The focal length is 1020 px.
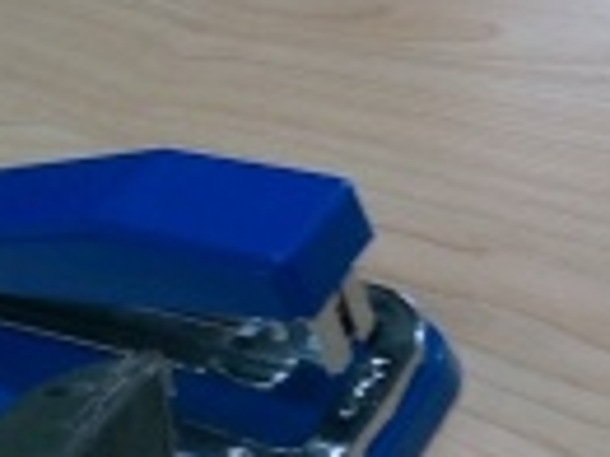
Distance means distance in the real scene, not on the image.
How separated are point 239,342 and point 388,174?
9.5cm

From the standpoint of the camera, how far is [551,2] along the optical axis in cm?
32.4

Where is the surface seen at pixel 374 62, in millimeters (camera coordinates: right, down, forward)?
(23, -50, 317)

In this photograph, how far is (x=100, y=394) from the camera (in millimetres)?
90

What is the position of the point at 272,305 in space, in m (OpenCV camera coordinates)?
(-0.005, 0.012, 0.164)

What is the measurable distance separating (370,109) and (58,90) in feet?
0.347

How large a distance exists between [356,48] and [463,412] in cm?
15.8

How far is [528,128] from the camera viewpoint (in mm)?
273

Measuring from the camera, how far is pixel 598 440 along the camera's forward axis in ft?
0.606

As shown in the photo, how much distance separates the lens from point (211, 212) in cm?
17.5

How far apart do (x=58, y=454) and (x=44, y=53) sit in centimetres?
30.3

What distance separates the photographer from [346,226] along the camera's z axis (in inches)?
6.68

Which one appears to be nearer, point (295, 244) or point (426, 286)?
point (295, 244)

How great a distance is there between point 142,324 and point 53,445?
121mm

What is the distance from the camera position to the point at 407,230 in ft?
0.819

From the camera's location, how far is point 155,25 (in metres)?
0.367

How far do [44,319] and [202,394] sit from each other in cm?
4.1

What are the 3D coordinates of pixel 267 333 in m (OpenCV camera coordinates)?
(-0.006, 0.019, 0.186)

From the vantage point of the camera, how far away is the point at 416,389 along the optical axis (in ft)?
0.633
